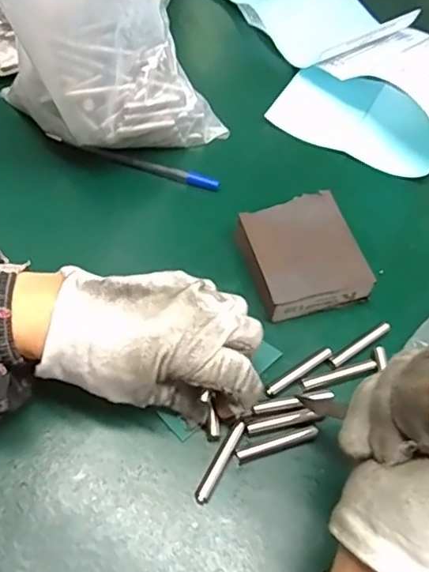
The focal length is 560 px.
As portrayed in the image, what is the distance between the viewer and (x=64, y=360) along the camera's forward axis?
280 millimetres

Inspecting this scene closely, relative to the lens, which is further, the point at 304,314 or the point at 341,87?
the point at 341,87

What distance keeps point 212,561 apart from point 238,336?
11.5 centimetres

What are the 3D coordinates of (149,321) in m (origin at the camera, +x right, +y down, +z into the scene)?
(-0.033, 0.018, 0.285)

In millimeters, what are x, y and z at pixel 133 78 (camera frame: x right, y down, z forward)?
(-55, -142, 394)

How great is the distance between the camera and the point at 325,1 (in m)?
0.559

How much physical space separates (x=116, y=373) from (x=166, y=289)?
5.8 cm

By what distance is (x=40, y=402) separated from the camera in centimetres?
32.2

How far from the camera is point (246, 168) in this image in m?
0.457

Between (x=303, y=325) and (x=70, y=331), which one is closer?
(x=70, y=331)

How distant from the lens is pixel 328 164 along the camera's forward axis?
1.487 feet

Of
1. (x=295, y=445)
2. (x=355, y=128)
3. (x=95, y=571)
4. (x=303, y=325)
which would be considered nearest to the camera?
(x=95, y=571)

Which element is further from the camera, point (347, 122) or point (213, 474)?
point (347, 122)

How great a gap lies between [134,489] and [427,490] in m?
0.163

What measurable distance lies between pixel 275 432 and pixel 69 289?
0.456ft

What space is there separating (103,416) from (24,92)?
0.253m

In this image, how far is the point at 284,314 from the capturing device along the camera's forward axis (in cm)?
35.6

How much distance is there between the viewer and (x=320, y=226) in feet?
1.229

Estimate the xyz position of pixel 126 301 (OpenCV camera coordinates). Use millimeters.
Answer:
(-46, 8, 294)

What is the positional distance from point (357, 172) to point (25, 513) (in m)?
0.338

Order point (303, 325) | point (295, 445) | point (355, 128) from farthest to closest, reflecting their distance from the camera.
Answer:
1. point (355, 128)
2. point (303, 325)
3. point (295, 445)

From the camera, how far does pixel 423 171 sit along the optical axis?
43.6cm

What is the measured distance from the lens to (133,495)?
29.9cm
